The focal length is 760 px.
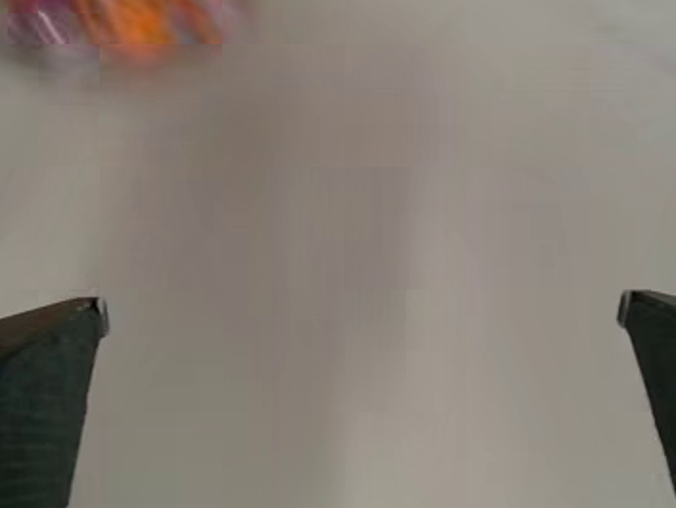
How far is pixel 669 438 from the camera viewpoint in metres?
0.09

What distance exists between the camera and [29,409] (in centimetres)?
7.7

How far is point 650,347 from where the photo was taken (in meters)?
0.10

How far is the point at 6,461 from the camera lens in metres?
0.07

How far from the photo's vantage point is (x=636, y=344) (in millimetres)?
102

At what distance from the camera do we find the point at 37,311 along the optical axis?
0.302 ft

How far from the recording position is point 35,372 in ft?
0.26

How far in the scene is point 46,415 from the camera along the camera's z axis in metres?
0.08
